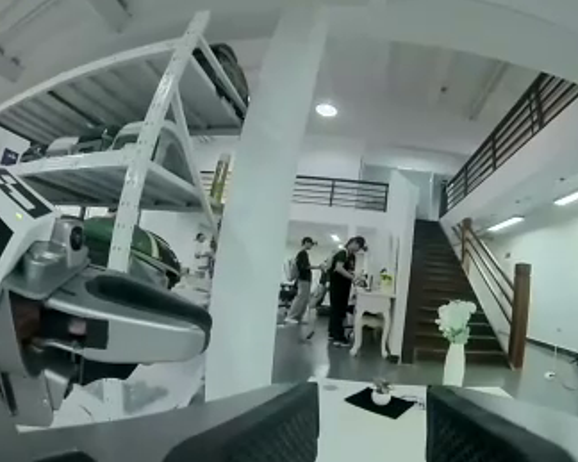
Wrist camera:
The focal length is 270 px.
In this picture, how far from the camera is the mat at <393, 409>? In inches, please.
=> 27.4
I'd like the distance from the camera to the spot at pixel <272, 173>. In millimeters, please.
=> 1195
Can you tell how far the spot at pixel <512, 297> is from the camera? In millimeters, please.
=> 2415
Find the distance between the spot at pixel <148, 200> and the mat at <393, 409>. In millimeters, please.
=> 1449
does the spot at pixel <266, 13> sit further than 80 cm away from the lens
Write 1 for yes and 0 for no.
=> 1
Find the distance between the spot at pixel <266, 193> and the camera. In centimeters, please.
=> 118.1
